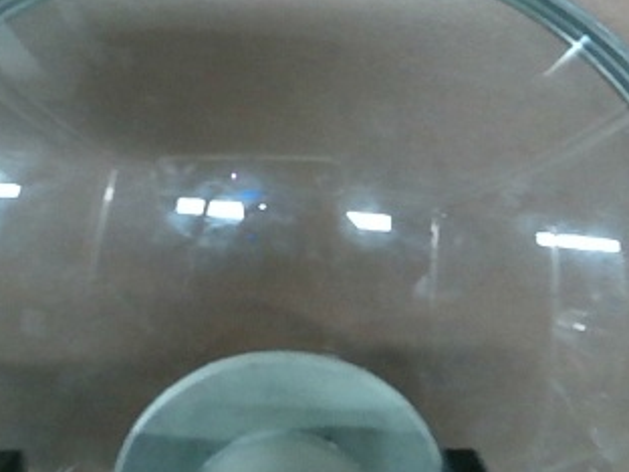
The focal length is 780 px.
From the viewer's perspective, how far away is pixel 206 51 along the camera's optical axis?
171mm

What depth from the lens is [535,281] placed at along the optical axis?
0.19 metres

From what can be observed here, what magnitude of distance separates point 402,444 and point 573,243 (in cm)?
6.5

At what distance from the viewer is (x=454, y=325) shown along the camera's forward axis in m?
0.20

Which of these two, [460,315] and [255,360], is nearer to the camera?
[255,360]

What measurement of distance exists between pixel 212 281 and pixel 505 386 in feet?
0.26

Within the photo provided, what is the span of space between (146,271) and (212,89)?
4.6 cm

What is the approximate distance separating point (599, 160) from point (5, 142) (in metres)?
0.14

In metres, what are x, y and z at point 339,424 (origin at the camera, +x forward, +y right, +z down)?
(0.163, 0.005, 0.038)

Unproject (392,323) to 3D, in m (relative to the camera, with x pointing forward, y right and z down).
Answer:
(0.193, 0.019, 0.021)

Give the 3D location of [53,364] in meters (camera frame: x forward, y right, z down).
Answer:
(0.191, -0.064, 0.031)

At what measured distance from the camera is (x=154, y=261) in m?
0.18

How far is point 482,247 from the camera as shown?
0.19m

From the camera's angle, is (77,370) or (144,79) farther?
(77,370)

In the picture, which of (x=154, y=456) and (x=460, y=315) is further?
(x=460, y=315)

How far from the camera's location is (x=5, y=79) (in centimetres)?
16.9

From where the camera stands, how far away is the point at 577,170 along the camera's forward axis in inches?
7.27

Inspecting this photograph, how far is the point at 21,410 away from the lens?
194 millimetres

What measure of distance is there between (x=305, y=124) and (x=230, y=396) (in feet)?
0.20

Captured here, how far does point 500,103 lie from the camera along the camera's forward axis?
179 mm
